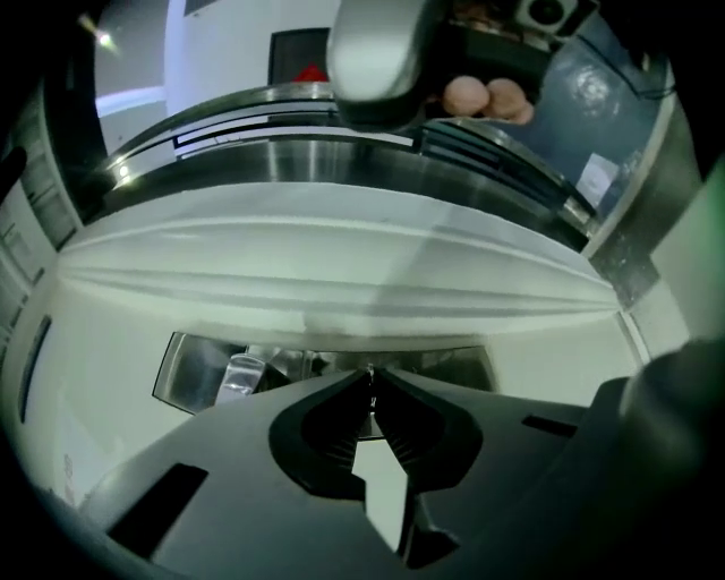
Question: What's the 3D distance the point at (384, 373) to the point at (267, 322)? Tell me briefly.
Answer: Around 101 mm, point to point.

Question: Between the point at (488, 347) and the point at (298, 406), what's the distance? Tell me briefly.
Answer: About 181 mm, straight-line.

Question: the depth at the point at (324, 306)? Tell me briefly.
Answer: Depth: 132 mm.

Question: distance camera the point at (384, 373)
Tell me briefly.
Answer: I'd say 99 mm.

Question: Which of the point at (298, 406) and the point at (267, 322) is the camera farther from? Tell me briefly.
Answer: I think the point at (267, 322).

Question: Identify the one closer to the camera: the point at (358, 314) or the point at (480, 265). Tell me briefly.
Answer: The point at (358, 314) is closest.

